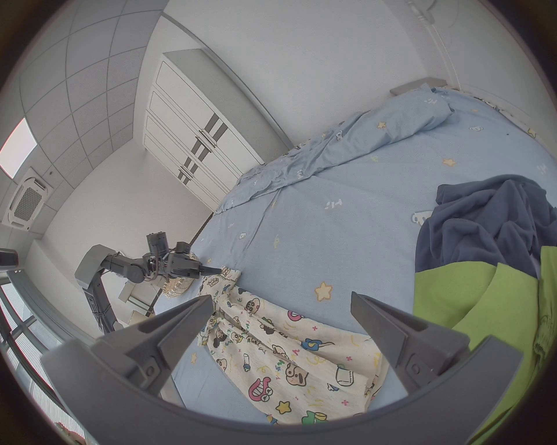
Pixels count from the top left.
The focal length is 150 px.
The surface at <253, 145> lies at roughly 127.5 centimeters from the camera.
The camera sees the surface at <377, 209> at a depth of 29.3 centimeters.
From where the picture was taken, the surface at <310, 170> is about 60.0 centimeters away.
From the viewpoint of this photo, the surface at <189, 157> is 163.0 centimeters away.
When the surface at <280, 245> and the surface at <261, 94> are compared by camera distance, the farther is the surface at <261, 94>.
